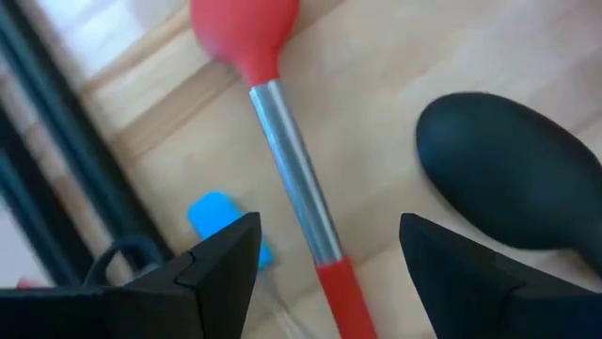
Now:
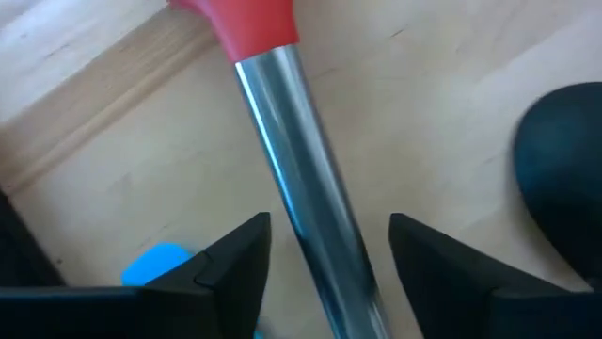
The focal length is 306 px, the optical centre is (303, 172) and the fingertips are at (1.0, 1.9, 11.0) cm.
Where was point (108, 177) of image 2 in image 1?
[181, 155]
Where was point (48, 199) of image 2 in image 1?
[145, 170]
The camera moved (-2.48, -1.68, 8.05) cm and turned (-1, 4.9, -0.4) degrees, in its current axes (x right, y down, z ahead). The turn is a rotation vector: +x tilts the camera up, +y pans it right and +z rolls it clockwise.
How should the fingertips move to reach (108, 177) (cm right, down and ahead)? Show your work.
Same point in image 1: (181, 155)
Lens distortion: small
Without the rotation = (181, 155) rotated by (1, -4.9, 0.4) degrees = (150, 148)
Disparity in x = 150 - 108 = 42 px
Pixels from centre = 150 - 303 = -153 px
Depth = (focal length * move right - pixels from centre * move ahead) / disparity = (306 * (-2.48) - (-153) * 8.05) / 42 = (-758.88 - (-1231.65)) / 42 = 472.77 / 42 = 11.3 cm
Right of the camera = (x - centre x) * depth / focal length = (108 - 303) * 11.3 / 306 = -7.2 cm
Down from the camera = (y - centre y) * depth / focal length = (177 - 172) * 11.3 / 306 = 0.2 cm
Offset = (right, down, depth) - fingertips = (-7.2, 0.2, 11.3) - (1.0, 1.9, 11.0) = (-8.2, -1.7, 0.3) cm
Between the fingers? no
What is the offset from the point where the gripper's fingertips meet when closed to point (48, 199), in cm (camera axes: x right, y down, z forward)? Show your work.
Same point in image 1: (145, 170)
Lens distortion: small
Without the rotation = (145, 170) rotated by (1, -4.9, 0.4) degrees = (110, 163)
Disparity in x = 110 - 48 = 62 px
Pixels from centre = 110 - 303 = -193 px
Depth = (focal length * move right - pixels from centre * move ahead) / disparity = (306 * (-2.48) - (-193) * 8.05) / 62 = (-758.88 - (-1553.65)) / 62 = 794.77 / 62 = 12.8 cm
Right of the camera ~ -10.9 cm
Down from the camera ~ 1.1 cm
Offset = (right, down, depth) - fingertips = (-10.9, 1.1, 12.8) - (1.0, 1.9, 11.0) = (-11.9, -0.8, 1.8) cm
Between the fingers? no
